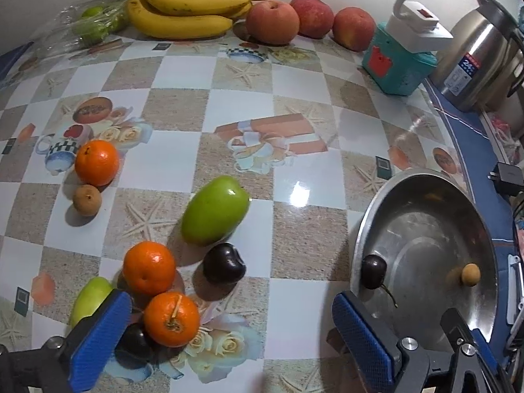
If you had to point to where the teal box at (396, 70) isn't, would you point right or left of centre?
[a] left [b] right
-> a
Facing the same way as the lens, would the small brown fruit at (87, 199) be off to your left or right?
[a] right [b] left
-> b
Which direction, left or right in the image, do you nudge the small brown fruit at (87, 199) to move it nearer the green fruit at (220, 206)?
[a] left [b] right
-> b
